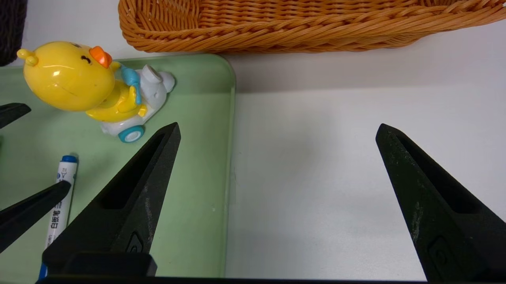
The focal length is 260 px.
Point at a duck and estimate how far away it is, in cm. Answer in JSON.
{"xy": [79, 83], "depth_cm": 18.5}
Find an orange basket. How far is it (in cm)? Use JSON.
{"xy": [276, 27], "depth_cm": 18.1}
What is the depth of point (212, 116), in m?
0.274
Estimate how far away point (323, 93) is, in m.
0.260
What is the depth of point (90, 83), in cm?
19.0
